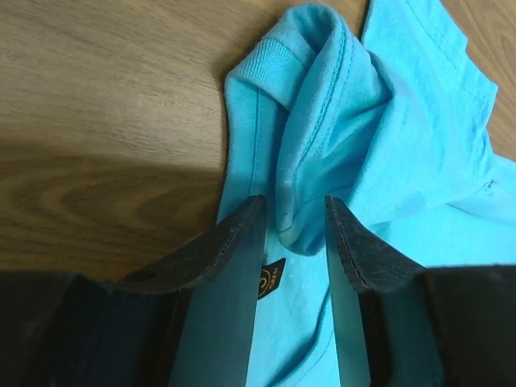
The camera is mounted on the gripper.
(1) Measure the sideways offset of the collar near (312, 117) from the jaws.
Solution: Right 0.7 cm
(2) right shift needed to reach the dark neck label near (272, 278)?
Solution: No
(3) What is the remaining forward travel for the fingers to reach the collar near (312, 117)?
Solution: 1.9 cm
